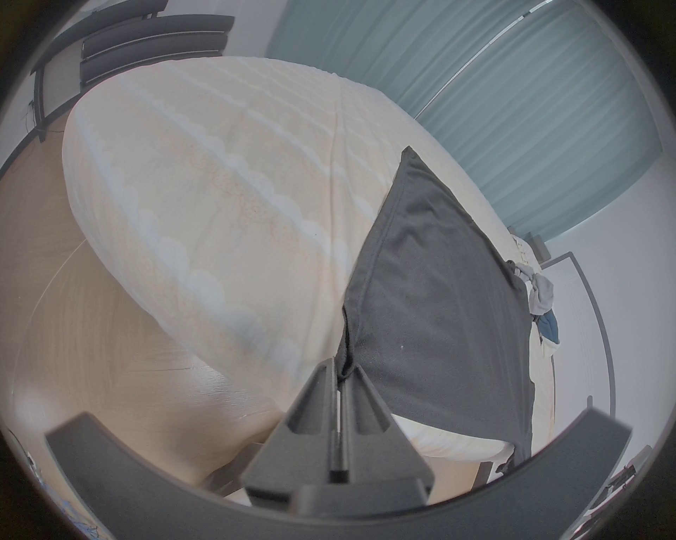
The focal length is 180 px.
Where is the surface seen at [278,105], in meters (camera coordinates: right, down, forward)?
(-0.077, -0.218, 0.183)

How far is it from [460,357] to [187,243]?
0.26 m

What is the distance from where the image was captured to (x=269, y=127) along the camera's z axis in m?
0.15

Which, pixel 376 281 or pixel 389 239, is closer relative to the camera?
pixel 376 281

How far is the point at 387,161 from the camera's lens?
25.8 centimetres

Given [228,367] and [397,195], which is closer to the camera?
[228,367]

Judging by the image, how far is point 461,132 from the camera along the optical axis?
102.3 cm

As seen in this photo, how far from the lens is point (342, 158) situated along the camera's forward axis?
0.18 m

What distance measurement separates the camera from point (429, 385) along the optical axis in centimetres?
13.2

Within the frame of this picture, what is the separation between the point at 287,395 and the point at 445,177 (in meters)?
0.61

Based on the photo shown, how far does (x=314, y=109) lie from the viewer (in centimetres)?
22.6

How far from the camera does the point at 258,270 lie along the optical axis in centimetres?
9.9

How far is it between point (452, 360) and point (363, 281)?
0.13 metres

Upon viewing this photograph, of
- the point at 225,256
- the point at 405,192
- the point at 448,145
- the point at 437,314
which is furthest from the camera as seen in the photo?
the point at 448,145

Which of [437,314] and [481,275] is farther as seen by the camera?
[481,275]

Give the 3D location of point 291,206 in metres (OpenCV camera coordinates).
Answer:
(-0.033, -0.046, 0.126)

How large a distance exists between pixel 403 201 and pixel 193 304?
238 mm

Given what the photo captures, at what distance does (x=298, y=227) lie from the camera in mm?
123

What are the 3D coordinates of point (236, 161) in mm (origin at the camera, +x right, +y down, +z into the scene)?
(-77, -83, 116)

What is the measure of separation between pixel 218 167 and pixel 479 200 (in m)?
1.04

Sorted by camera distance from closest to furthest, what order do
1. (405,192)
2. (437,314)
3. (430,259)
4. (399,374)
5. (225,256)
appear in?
(225,256) < (399,374) < (437,314) < (430,259) < (405,192)

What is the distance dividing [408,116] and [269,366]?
126.4cm

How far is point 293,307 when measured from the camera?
101mm
